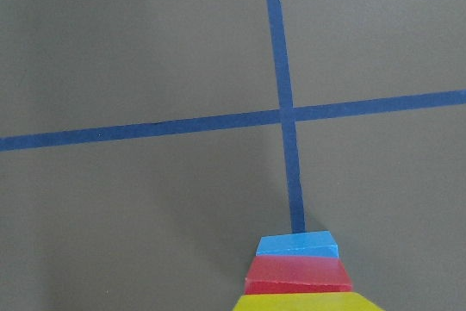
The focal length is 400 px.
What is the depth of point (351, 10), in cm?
28.4
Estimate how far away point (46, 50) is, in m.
0.29
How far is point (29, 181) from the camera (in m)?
0.29
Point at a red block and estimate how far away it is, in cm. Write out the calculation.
Pixel: (278, 274)
Opposite edges: (247, 275), (347, 272)
Size in pixels = √((347 − 247)² + (275 − 272)²) = 100 px
Actual size ≈ 4.9 cm
Distance from the camera = focal length × actual size / size in pixels = 400 × 4.9 / 100 = 19.6 cm
